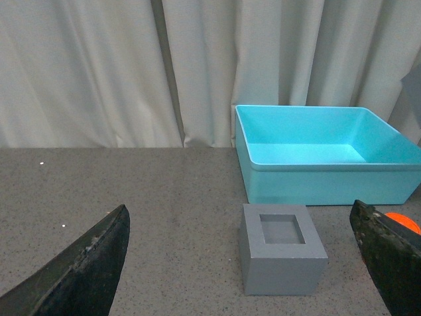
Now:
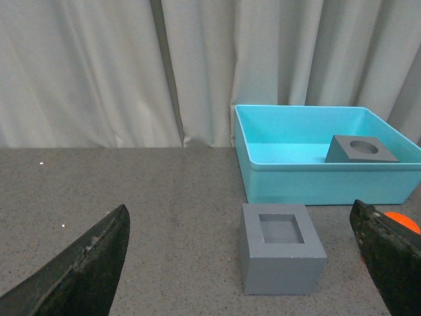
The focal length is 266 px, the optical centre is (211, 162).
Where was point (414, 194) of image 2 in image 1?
[415, 195]
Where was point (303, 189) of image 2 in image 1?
[304, 189]
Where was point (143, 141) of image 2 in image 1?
[144, 141]
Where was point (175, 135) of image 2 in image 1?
[175, 135]
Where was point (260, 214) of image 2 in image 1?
[260, 215]
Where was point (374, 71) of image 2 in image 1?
[375, 71]
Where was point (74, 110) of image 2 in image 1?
[75, 110]
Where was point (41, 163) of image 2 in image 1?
[41, 163]
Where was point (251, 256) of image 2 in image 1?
[252, 256]
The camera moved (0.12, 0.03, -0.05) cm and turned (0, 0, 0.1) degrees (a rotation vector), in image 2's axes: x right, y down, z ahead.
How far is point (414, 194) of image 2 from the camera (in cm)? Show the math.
Same point in image 1: (415, 195)
Lens distortion: small
With the camera's turn undone = (415, 195) rotated by (0, 0, -0.1) degrees = (415, 195)
Parallax in x = 415 - 414 = 1 px, too small to triangulate
Estimated depth ≈ 51.1 cm
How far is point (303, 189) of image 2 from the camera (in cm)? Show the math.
Same point in image 1: (304, 189)
Lens distortion: small
With the camera's turn undone = (304, 189) rotated by (0, 0, -0.1) degrees = (304, 189)
Parallax in x = 304 - 303 = 1 px, too small to triangulate
Estimated depth ≈ 45.9 cm
